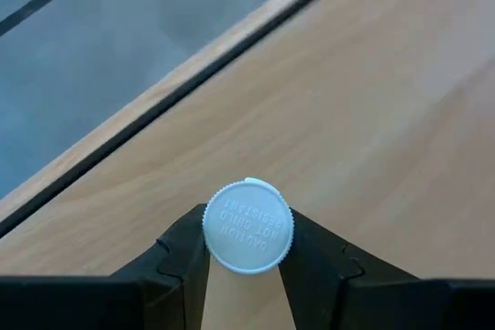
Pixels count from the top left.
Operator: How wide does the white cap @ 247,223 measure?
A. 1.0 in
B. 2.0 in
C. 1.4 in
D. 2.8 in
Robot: A. 1.0 in
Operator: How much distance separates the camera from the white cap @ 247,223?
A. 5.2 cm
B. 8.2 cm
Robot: B. 8.2 cm
